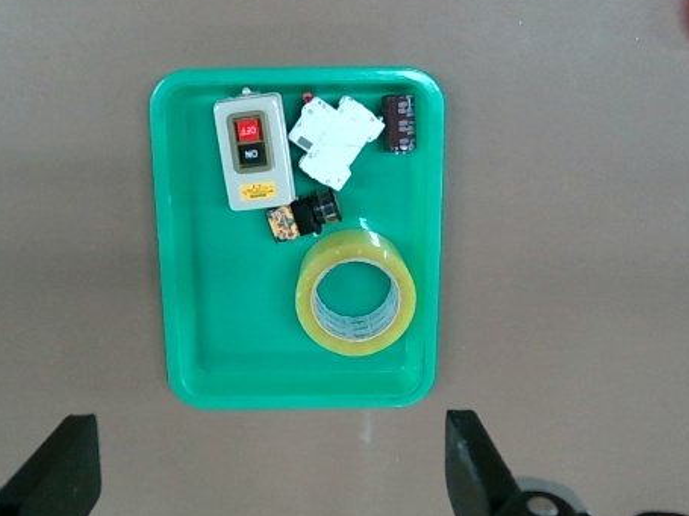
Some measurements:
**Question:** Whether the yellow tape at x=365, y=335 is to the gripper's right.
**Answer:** Yes.

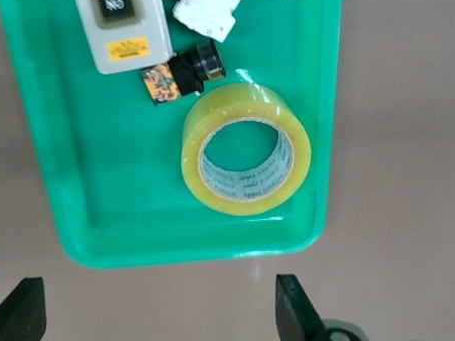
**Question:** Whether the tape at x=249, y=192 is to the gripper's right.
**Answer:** Yes.

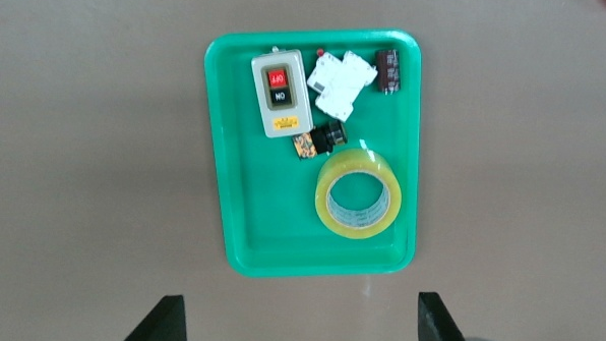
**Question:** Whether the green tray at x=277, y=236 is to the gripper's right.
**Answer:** No.

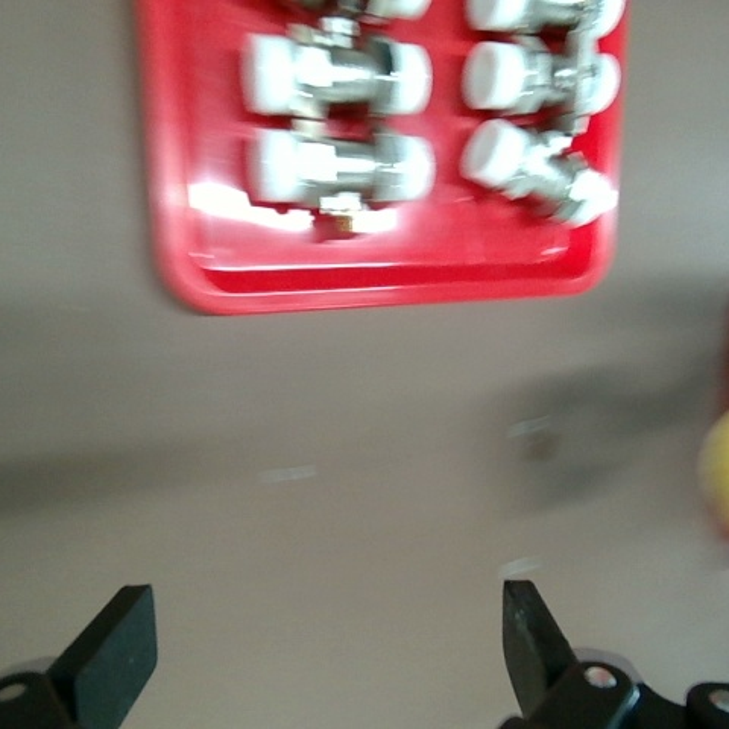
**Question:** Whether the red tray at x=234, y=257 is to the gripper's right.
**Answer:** No.

